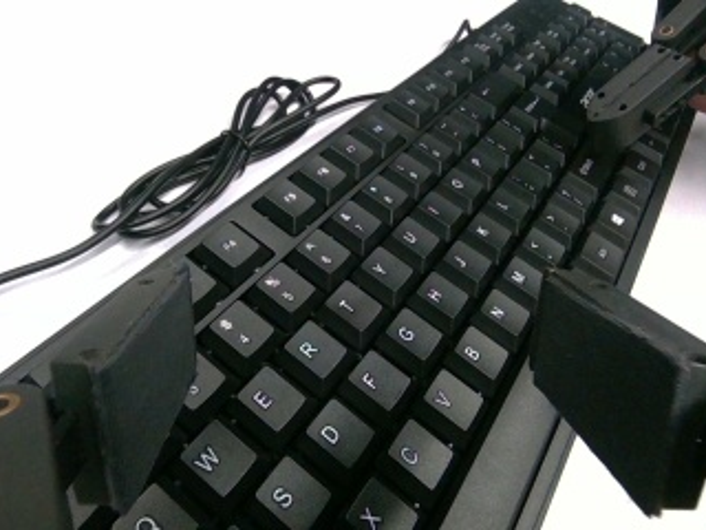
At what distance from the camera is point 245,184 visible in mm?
195

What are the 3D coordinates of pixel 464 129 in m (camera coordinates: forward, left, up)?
(0.213, -0.048, 0.059)

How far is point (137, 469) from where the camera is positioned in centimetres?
7.1

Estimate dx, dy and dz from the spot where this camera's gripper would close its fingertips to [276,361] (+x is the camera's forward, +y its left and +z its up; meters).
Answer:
(0.019, 0.024, -0.019)

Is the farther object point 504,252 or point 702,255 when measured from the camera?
point 702,255

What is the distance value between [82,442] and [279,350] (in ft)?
0.24

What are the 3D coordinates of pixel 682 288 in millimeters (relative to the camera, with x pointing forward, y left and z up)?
(212, -140, -10)

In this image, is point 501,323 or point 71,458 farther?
point 501,323

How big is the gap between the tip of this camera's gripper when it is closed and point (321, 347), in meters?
0.03

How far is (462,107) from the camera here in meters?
0.22

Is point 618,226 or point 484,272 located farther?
point 618,226

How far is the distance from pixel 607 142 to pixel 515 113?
0.04 m

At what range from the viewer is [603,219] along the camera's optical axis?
0.657 ft

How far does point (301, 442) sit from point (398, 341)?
0.04m

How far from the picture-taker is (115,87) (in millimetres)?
214

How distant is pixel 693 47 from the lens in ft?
0.70

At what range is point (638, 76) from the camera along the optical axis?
8.13 inches

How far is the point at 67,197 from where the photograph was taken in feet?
0.56

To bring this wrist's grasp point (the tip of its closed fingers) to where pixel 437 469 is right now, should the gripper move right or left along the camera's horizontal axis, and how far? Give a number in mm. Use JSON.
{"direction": "right", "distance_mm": 19}

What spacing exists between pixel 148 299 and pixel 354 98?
181 mm

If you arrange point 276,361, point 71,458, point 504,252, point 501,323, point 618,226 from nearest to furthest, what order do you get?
point 71,458
point 276,361
point 501,323
point 504,252
point 618,226

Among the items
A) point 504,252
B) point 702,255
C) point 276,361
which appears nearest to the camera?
point 276,361

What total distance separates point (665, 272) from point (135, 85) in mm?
253

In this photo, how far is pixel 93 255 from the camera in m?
0.16

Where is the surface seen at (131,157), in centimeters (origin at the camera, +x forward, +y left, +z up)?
(19.0, 9.1, 4.4)

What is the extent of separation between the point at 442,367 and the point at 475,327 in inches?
0.81

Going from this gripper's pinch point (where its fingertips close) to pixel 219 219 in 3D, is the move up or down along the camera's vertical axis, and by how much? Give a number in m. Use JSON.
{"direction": "up", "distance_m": 0.023}
